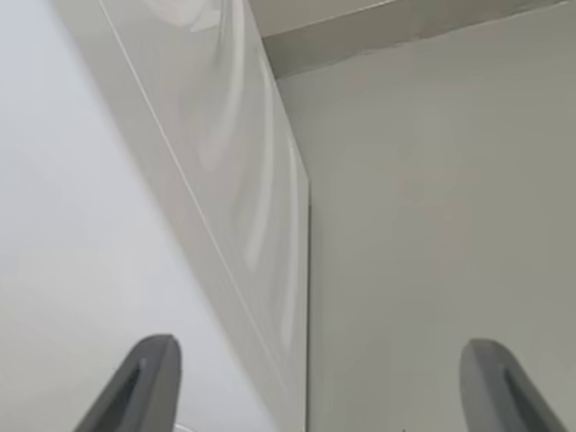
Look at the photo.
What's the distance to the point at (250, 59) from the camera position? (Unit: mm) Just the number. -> 654
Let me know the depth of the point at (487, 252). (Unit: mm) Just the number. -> 673
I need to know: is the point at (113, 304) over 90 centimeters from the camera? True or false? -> False
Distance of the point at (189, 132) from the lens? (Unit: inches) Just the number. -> 17.6
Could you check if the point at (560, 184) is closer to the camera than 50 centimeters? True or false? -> False
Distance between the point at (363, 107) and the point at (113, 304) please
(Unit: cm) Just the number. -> 61.6
